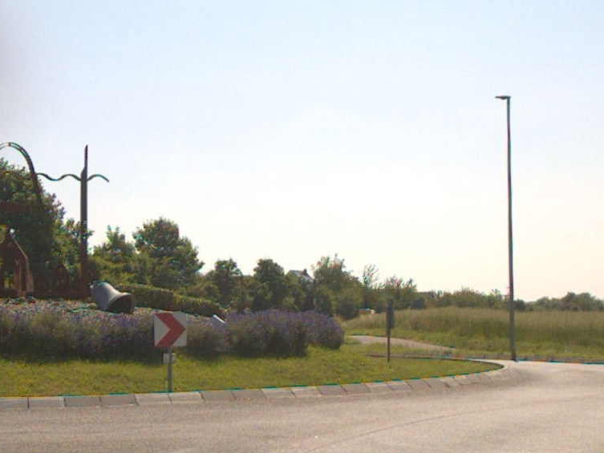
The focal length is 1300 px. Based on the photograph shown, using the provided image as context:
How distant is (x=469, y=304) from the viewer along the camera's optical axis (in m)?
59.5

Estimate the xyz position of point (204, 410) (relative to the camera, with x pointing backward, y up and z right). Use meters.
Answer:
(-16.85, -2.31, -1.28)

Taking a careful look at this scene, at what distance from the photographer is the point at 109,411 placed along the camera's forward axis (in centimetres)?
1649

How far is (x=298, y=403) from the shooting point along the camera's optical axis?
1767 centimetres

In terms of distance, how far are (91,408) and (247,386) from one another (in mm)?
4670

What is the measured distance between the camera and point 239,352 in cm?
2370

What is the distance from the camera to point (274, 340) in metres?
24.5

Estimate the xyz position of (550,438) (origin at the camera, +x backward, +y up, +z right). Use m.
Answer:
(-14.17, -2.20, 2.68)

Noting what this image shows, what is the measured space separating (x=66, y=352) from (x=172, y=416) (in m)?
6.38

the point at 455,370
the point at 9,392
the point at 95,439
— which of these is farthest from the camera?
the point at 455,370

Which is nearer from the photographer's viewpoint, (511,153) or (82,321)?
(82,321)

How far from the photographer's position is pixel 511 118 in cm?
4359

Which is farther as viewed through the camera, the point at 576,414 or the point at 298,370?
the point at 298,370

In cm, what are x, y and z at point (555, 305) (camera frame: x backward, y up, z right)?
(-6103, -351, 1166)

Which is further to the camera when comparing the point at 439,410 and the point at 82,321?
the point at 82,321

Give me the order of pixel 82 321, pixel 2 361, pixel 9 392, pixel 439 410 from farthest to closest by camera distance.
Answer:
1. pixel 82 321
2. pixel 2 361
3. pixel 9 392
4. pixel 439 410

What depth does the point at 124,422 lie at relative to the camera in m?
15.3

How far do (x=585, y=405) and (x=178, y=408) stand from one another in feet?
18.8

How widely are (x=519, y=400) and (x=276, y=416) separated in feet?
15.0

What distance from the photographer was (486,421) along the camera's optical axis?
52.0ft

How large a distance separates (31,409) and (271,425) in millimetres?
3923

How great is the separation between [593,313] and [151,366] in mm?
31878

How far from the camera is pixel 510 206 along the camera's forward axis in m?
43.4
